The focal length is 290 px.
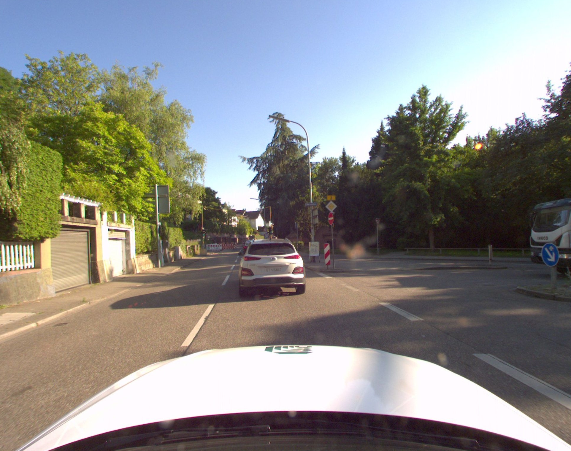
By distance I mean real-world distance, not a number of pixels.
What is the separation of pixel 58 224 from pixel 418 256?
22409 mm

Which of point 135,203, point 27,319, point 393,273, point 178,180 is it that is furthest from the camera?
point 178,180

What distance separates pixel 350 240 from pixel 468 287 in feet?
69.6

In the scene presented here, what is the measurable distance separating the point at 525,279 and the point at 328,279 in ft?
22.5

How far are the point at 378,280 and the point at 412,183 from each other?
15216mm

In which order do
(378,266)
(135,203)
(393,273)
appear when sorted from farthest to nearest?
(135,203) > (378,266) > (393,273)

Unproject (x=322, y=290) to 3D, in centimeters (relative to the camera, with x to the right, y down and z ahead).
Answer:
(108, 188, 839)

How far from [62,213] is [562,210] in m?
18.0

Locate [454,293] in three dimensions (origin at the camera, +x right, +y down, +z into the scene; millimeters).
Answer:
(4538, 1800, 7674)

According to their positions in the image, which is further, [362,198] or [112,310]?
[362,198]

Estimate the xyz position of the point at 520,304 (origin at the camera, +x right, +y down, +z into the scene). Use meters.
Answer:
(5.15, 1.71, 6.26)

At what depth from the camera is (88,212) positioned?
12.2 m

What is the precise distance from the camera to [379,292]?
25.6ft

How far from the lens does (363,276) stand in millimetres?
11413

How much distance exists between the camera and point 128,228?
51.4 feet

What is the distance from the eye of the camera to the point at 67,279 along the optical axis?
34.8 ft

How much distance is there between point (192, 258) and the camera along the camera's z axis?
2907 cm

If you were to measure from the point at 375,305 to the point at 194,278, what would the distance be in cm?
859

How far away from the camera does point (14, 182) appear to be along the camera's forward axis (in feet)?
21.3

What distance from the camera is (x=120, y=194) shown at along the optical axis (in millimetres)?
19071

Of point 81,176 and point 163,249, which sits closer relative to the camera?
point 81,176

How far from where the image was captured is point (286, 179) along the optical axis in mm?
51397

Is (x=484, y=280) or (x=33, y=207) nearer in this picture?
(x=33, y=207)
